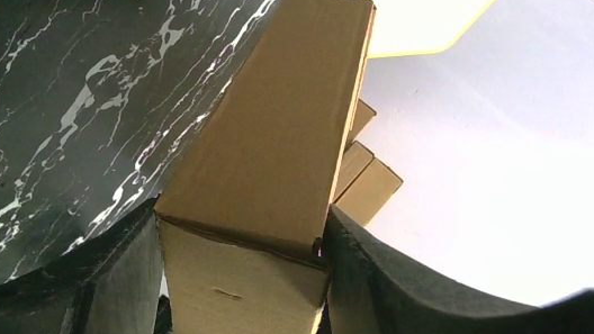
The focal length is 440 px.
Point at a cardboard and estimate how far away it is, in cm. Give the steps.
Pixel: (374, 187)
Edges: (354, 179), (383, 204)
Apparent size = sqrt((383 - 354)^2 + (204 - 179)^2) = 38 px
Actual size ≈ 5.0 cm
Depth = focal length * actual size / apparent size = 440 * 5.0 / 38 = 57.9 cm
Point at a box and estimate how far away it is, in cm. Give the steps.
Pixel: (241, 209)
Edges: (176, 171), (333, 198)
Apparent size = sqrt((333 - 176)^2 + (198 - 171)^2) = 159 px
Actual size ≈ 4.8 cm
Depth = focal length * actual size / apparent size = 440 * 4.8 / 159 = 13.3 cm
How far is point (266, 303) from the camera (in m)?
0.13
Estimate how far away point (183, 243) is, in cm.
12.7
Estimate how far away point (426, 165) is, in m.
0.76
